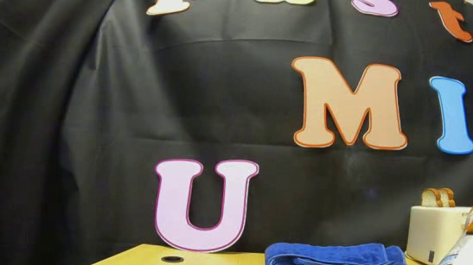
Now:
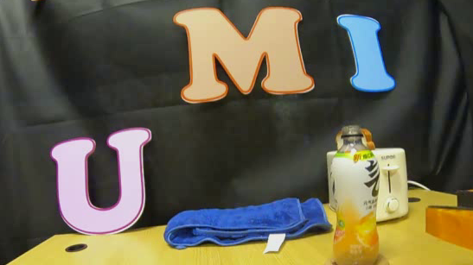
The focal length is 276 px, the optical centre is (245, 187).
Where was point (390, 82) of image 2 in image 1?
[470, 145]
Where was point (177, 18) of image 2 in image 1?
[295, 63]
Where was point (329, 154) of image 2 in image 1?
[413, 208]
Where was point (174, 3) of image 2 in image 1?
[290, 46]
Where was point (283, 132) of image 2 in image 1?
[375, 184]
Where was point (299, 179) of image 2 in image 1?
[383, 229]
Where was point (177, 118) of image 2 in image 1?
[284, 157]
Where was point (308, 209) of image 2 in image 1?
[390, 254]
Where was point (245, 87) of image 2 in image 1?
[349, 139]
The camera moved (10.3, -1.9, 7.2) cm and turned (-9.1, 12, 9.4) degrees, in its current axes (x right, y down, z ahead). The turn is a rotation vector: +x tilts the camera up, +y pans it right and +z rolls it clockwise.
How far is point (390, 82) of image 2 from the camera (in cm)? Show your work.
Same point in image 1: (470, 145)
Lens distortion: too large to triangulate
Depth ≈ 69.5 cm
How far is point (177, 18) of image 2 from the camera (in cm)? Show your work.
Same point in image 1: (295, 63)
Lens distortion: too large to triangulate
Depth ≈ 61.9 cm
